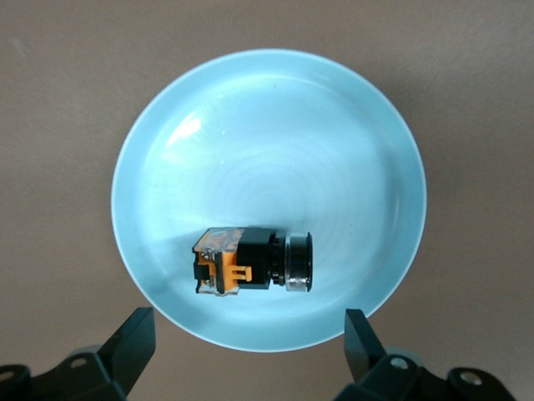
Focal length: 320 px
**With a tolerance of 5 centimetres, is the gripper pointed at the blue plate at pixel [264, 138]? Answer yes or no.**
No

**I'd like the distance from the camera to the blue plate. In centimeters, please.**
Around 19.0 centimetres

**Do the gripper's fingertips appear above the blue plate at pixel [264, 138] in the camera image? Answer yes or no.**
No

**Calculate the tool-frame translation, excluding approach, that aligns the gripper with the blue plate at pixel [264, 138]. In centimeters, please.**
Right: 0.7 centimetres / up: 9.8 centimetres

